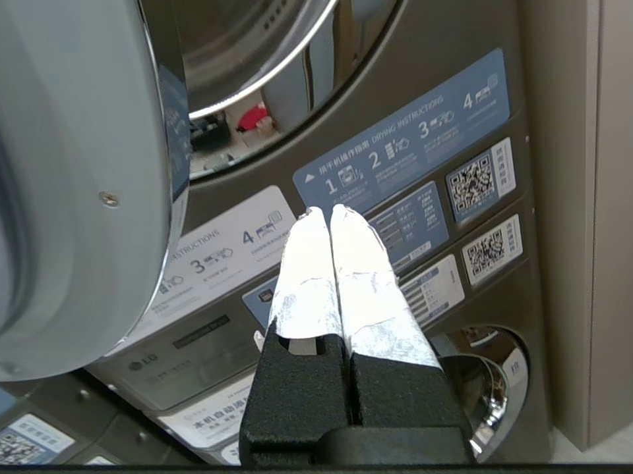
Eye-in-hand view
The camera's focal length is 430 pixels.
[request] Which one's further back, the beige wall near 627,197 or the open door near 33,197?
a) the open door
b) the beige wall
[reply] b)
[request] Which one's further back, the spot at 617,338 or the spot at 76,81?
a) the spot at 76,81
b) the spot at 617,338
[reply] b)
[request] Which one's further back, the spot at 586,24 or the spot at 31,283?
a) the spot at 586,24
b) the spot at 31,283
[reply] a)
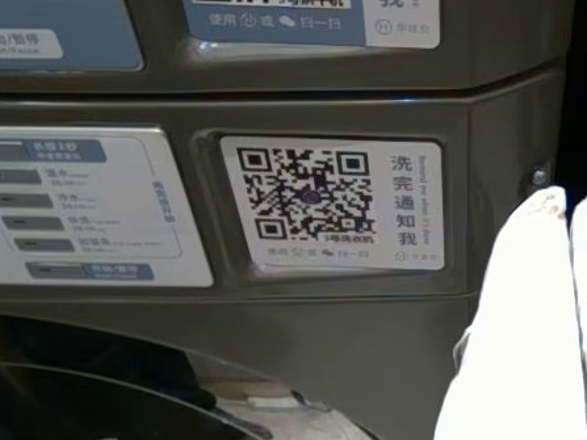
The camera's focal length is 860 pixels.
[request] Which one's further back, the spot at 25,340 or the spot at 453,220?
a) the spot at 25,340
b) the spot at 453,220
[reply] a)
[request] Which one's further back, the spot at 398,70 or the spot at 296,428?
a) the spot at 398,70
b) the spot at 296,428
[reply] b)
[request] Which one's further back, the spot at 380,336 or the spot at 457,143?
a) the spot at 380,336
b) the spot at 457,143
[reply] a)
